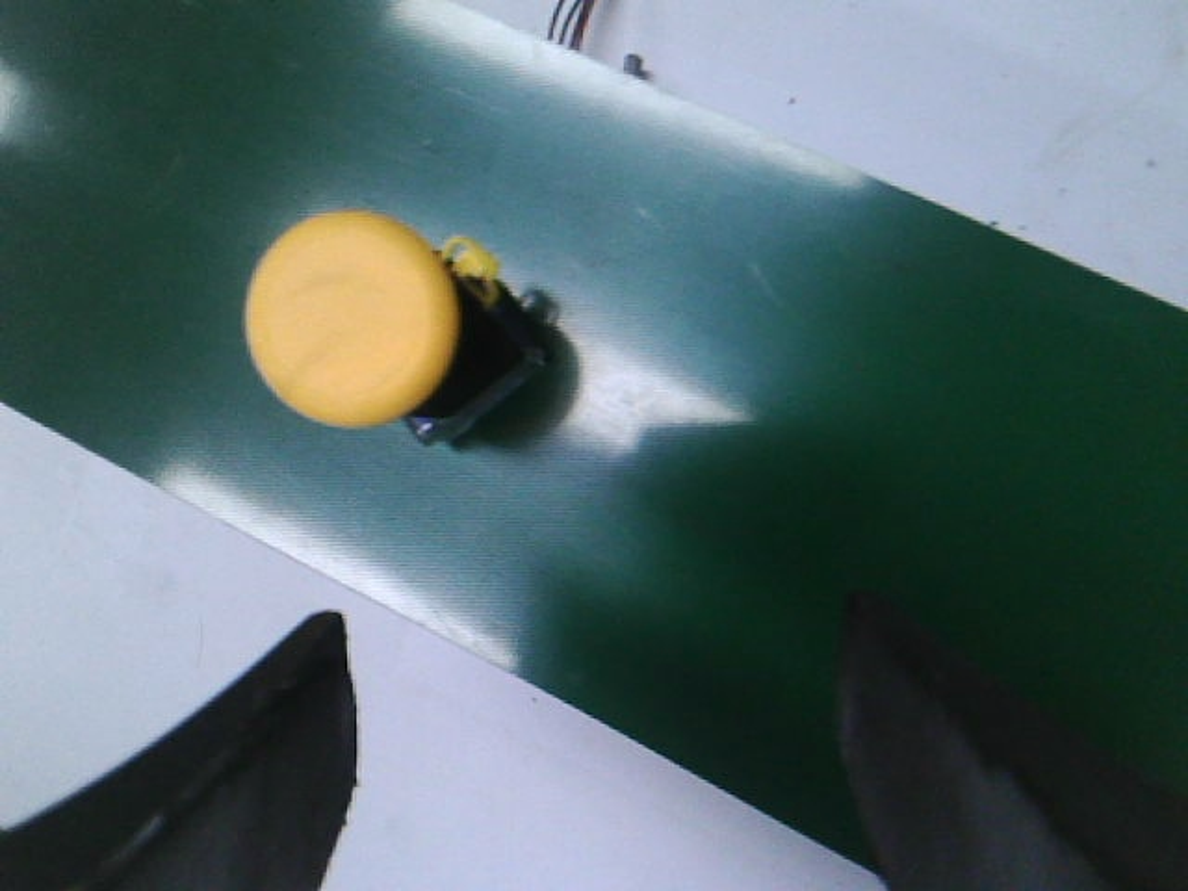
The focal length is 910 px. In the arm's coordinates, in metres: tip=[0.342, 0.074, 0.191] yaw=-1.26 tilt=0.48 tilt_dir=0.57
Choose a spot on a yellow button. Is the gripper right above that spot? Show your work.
Yellow button: at (353, 320)
Going straight down, the gripper lands at: (658, 598)
Offset right in the picture ≈ -0.043 m
Offset up in the picture ≈ 0.054 m
Picture right, in the arm's axes = (cos(yaw), sin(yaw)) = (cos(-1.26), sin(-1.26)) = (0.306, -0.952)
Picture up, in the arm's axes = (-sin(yaw), cos(yaw)) = (0.952, 0.306)
Move = offset right * picture right + offset up * picture up = -0.043 * (0.306, -0.952) + 0.054 * (0.952, 0.306) = (0.038, 0.057) m
New position = tip + move = (0.342, 0.074) + (0.038, 0.057) = (0.380, 0.131) m
Distance to move = sqrt(0.038^2 + 0.057^2) = 0.069 m
Lined up (within 0.02 m)? 0.069 >= 0.02, so no
